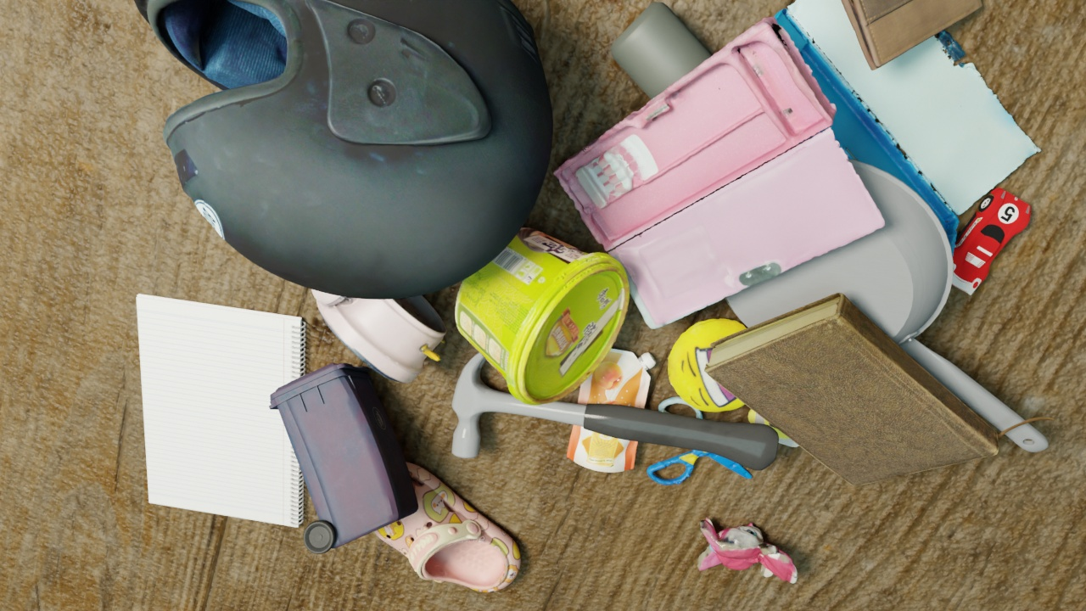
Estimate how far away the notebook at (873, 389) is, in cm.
66.4
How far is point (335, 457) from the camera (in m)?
0.703
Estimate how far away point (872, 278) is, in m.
0.636
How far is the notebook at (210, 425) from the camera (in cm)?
82.4
